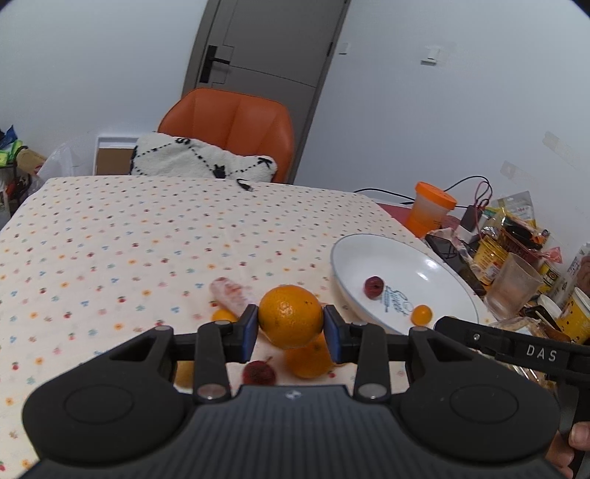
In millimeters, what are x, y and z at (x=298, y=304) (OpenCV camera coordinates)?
(3, 30, 141)

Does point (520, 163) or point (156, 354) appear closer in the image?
point (156, 354)

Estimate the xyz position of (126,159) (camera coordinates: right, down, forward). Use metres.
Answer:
(-0.939, -0.490, 1.286)

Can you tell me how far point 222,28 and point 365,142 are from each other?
106.2 cm

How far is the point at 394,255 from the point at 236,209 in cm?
25.1

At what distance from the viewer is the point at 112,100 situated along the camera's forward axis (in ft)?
3.754

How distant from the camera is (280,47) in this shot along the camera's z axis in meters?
1.365

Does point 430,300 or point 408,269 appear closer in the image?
point 430,300

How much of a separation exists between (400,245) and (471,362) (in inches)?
13.50

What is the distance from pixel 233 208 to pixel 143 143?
0.555 metres

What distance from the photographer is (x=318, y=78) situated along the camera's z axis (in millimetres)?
1580

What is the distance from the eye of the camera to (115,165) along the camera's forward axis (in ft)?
4.171

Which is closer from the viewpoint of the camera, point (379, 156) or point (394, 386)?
point (394, 386)

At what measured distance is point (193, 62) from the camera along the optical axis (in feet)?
4.015

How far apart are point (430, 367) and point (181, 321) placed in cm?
20.5

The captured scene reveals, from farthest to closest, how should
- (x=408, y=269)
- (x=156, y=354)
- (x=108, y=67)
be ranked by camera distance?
(x=108, y=67), (x=408, y=269), (x=156, y=354)

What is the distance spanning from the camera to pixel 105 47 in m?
0.933

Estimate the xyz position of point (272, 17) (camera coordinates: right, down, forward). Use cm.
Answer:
(-12.6, -137.3, 122.0)

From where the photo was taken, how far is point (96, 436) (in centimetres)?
3.5

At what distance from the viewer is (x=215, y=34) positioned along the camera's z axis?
1170 mm

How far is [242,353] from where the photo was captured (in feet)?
0.328

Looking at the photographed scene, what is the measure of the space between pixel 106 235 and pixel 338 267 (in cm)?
28.0

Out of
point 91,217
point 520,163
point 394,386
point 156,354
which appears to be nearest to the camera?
point 156,354
